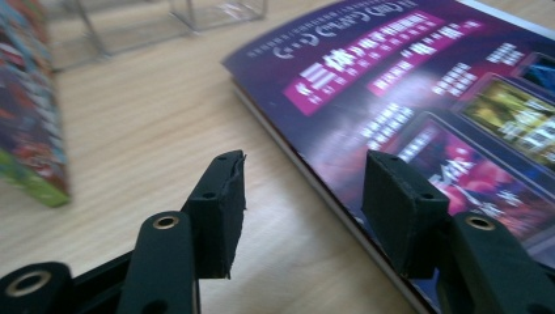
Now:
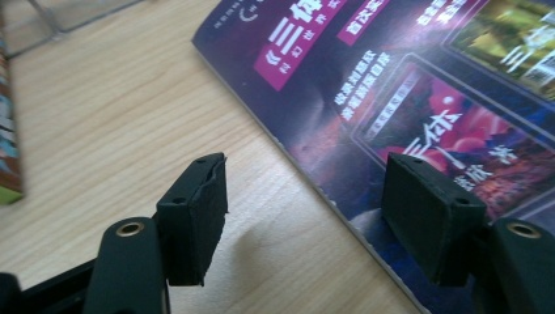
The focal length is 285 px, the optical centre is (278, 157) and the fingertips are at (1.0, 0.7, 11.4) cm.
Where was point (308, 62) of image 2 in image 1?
[338, 100]
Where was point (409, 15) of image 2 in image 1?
[425, 84]
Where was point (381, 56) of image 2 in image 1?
[404, 109]
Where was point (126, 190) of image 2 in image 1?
[169, 205]
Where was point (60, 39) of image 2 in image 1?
[104, 61]
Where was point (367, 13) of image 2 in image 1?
[391, 76]
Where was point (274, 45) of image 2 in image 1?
[306, 80]
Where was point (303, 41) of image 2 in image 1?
[334, 83]
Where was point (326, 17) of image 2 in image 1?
[357, 72]
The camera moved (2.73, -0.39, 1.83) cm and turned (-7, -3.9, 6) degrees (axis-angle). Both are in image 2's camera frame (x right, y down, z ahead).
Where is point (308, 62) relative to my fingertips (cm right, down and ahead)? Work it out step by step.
Same point in image 1: (338, 100)
Lens distortion: small
Corrected for the turn = (338, 100) rotated by (7, 3.9, -6) degrees = (352, 54)
Parallax in x = 352 - 308 = 44 px
Pixels from centre = 352 - 278 = 74 px
Depth = (focal length × move right - pixels from centre × move ahead) / parallax = (285 × 2.73 - 74 × 1.83) / 44 = (778.05 - 135.42) / 44 = 642.63 / 44 = 14.6 cm
Right of the camera = (x - centre x) × depth / focal length = (308 - 278) × 14.6 / 285 = 1.5 cm
Down from the camera = (y - centre y) × depth / focal length = (62 - 157) × 14.6 / 285 = -4.9 cm
Offset = (right, down, depth) - fingertips = (1.5, -4.9, 14.6) - (1.0, 0.7, 11.4) = (0.5, -5.6, 3.2) cm
Would closing now pinch that exact spot? no
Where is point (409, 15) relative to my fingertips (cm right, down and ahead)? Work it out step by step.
Same point in image 1: (425, 84)
Lens distortion: small
Corrected for the turn = (425, 84) rotated by (7, 3.9, -6) degrees = (447, 24)
Parallax in x = 447 - 409 = 38 px
Pixels from centre = 447 - 278 = 169 px
Depth = (focal length × move right - pixels from centre × move ahead) / parallax = (285 × 2.73 - 169 × 1.83) / 38 = (778.05 - 309.27) / 38 = 468.78 / 38 = 12.3 cm
Right of the camera = (x - centre x) × depth / focal length = (409 - 278) × 12.3 / 285 = 5.7 cm
Down from the camera = (y - centre y) × depth / focal length = (15 - 157) × 12.3 / 285 = -6.1 cm
Offset = (right, down, depth) - fingertips = (5.7, -6.1, 12.3) - (1.0, 0.7, 11.4) = (4.7, -6.8, 0.9) cm
Would closing now pinch that exact spot? no
